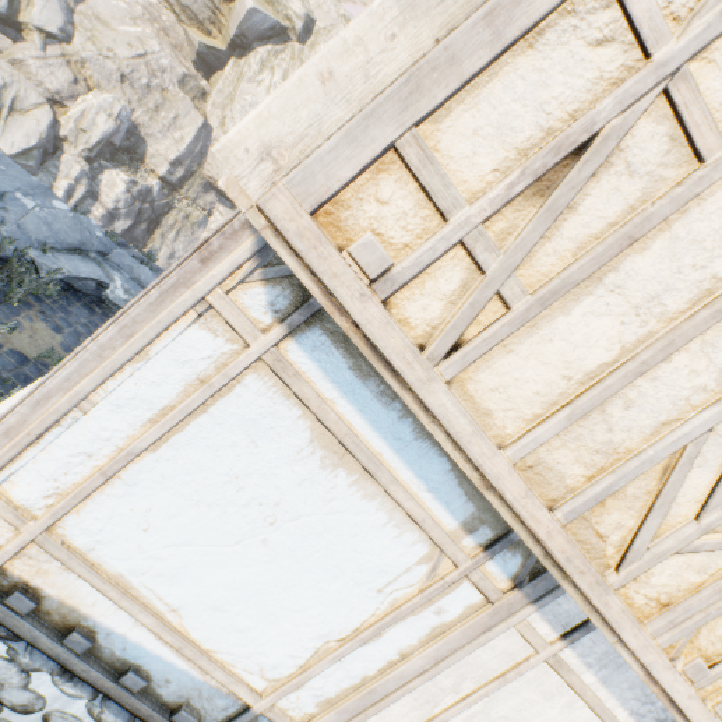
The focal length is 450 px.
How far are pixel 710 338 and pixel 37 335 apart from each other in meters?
7.23

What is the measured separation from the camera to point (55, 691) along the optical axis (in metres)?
2.98

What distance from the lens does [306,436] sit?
265 cm

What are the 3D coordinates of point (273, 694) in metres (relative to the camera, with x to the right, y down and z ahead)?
(-0.62, 2.32, 3.29)

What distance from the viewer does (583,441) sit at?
2.09m

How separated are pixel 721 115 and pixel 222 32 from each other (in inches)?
1443

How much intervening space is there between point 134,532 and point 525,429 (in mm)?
2371

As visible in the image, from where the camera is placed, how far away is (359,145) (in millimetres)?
1558

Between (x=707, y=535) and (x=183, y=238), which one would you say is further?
(x=183, y=238)

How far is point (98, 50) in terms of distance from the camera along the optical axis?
24.4 m

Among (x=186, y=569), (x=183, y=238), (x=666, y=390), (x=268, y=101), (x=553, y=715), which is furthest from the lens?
(x=183, y=238)

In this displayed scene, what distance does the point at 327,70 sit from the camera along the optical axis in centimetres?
153

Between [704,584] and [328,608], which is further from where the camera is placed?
[328,608]

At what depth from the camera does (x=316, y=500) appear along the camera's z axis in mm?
2806

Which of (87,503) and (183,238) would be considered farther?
(183,238)

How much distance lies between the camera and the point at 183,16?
2855 centimetres

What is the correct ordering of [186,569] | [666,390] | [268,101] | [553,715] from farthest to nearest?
[553,715], [186,569], [666,390], [268,101]

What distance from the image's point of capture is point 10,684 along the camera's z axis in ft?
9.43

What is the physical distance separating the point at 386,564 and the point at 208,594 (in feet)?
3.82

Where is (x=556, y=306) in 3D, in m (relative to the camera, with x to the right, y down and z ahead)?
(0.82, -0.23, 1.86)

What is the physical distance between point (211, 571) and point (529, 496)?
6.71 feet

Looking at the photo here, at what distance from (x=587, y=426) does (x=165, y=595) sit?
2.74 meters

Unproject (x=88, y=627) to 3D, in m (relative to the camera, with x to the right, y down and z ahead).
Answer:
(-1.77, 1.72, 3.02)
